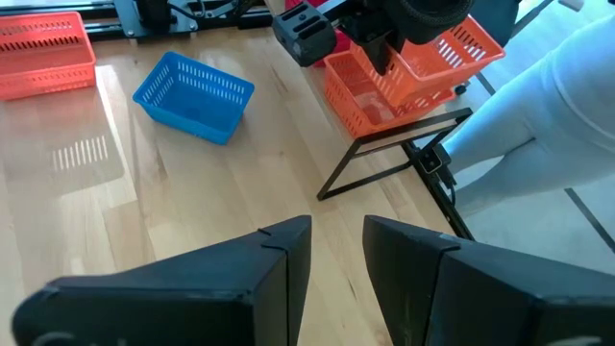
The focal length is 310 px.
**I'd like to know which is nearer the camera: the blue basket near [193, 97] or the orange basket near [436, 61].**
orange basket

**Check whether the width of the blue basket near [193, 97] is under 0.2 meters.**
Yes.

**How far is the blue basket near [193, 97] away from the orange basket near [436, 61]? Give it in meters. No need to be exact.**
0.40

